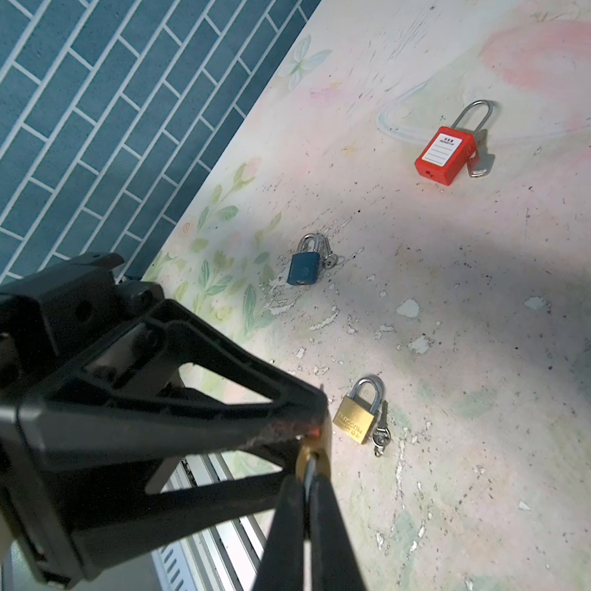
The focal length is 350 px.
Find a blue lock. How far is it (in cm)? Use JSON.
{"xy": [312, 256], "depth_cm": 41.4}
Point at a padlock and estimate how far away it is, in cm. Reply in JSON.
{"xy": [354, 418], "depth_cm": 31.9}
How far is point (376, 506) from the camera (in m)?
0.291
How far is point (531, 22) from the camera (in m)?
0.370
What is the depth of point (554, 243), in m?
0.283
